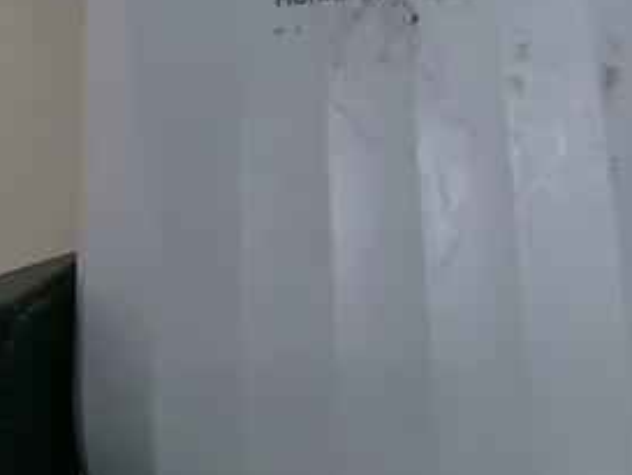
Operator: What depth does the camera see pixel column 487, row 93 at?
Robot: 7.6 cm
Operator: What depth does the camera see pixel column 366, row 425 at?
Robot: 7.0 cm
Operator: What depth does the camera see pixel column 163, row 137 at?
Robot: 8.1 cm
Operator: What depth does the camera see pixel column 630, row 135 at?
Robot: 7.7 cm
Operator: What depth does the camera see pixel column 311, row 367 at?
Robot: 7.0 cm
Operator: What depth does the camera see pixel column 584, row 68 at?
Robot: 7.7 cm
